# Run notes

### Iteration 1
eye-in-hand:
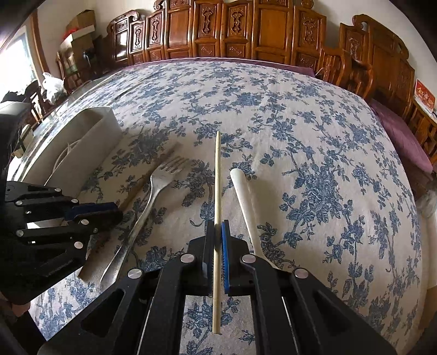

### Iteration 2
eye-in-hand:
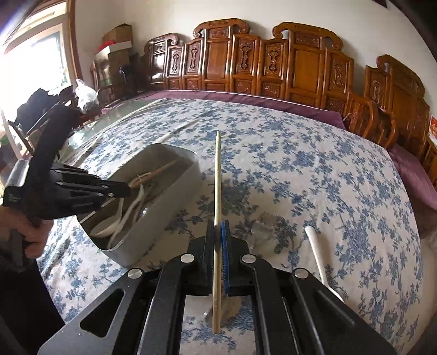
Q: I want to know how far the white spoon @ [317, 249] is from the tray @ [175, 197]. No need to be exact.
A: 213 mm
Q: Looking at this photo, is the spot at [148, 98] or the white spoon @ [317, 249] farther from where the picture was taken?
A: the spot at [148, 98]
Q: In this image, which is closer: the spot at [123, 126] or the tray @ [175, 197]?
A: the tray @ [175, 197]
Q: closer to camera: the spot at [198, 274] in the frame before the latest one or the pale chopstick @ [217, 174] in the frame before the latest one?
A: the spot at [198, 274] in the frame before the latest one
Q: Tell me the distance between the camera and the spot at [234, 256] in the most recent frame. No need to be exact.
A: 78 mm
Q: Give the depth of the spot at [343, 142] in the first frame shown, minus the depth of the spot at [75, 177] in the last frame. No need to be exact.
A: 47 mm
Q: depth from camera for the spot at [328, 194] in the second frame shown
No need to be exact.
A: 263 mm
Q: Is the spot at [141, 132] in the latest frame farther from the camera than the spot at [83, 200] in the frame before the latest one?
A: yes
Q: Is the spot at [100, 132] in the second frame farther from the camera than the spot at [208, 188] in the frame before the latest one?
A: yes
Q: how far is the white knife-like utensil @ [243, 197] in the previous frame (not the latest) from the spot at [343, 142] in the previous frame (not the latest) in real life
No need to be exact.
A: 202 mm
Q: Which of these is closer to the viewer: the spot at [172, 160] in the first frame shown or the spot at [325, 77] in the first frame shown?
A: the spot at [172, 160] in the first frame shown
